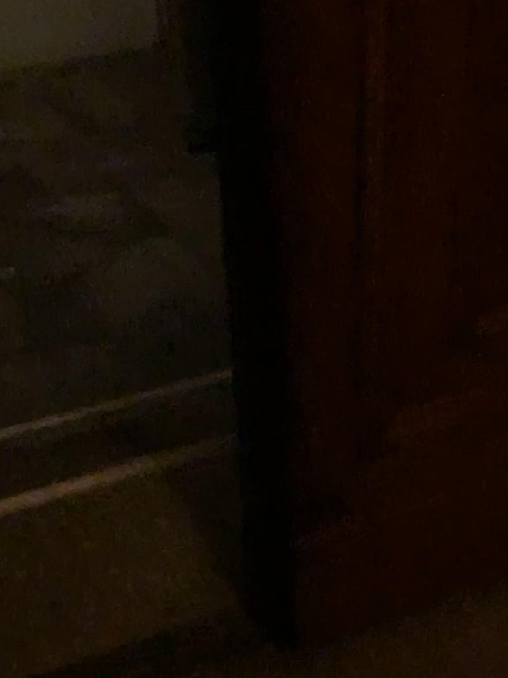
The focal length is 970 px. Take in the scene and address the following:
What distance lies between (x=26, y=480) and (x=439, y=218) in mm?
1319

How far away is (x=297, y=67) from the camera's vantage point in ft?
4.46

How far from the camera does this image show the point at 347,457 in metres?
1.74

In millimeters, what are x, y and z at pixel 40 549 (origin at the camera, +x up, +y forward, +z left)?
(-456, 2102, 464)

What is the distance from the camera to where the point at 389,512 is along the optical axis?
186 centimetres

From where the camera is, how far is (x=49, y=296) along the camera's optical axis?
4795mm

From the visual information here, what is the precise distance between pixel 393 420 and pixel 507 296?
30 cm

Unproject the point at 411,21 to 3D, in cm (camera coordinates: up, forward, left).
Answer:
(46, 140, -23)

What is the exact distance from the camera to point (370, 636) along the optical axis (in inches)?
74.5

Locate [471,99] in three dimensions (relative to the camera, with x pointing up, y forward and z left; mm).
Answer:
(375, 1520, -340)

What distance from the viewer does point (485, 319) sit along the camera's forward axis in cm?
174

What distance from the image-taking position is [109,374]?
13.4 feet

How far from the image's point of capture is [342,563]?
1.87 meters

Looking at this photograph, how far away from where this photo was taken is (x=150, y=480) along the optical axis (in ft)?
7.50
